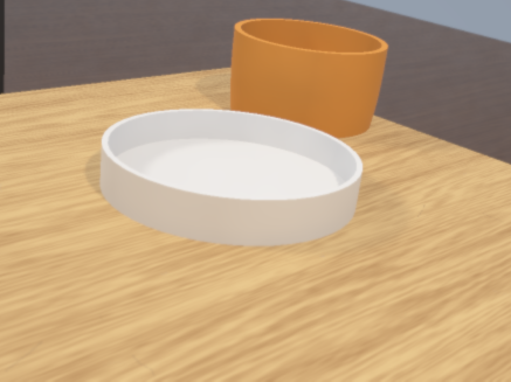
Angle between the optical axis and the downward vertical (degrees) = 68
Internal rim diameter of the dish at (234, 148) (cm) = 10.9
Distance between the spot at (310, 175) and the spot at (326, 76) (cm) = 7.7
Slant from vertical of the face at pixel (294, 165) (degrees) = 90
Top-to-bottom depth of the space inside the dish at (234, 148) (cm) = 1.5
